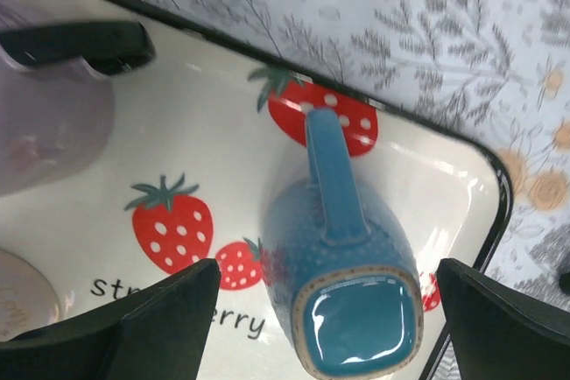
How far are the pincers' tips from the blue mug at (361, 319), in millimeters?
about 28 millimeters
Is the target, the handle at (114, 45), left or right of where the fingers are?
left
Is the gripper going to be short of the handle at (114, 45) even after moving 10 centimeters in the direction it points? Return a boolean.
false
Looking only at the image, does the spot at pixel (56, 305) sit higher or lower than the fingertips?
lower
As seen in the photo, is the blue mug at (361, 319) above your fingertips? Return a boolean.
false
